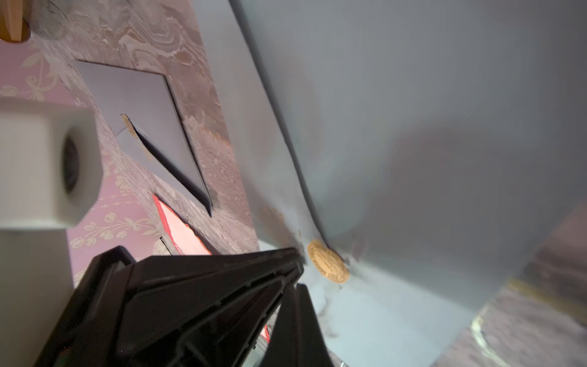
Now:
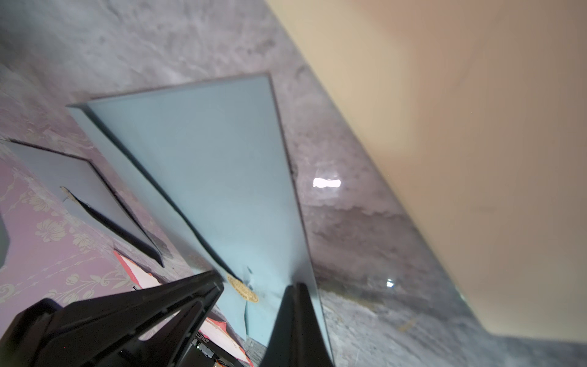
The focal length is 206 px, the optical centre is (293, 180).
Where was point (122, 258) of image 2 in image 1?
[160, 204]
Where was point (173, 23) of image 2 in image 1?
out of view
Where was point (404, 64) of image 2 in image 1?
out of view
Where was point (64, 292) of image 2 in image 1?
[102, 227]
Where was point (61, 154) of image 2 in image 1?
[133, 70]
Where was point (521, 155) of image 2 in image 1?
out of view
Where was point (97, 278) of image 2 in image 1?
[131, 222]
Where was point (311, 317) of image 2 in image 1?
on the gripper
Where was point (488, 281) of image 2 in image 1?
out of view
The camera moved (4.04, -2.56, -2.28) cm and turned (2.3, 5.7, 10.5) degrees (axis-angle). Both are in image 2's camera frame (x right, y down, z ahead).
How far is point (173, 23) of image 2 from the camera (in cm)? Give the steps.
Match in image 1: out of view, so can't triangulate
Estimated depth: about 5.0 cm
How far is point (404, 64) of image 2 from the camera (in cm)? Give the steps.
Match in image 1: out of view, so can't triangulate
Estimated depth: about 3.3 cm
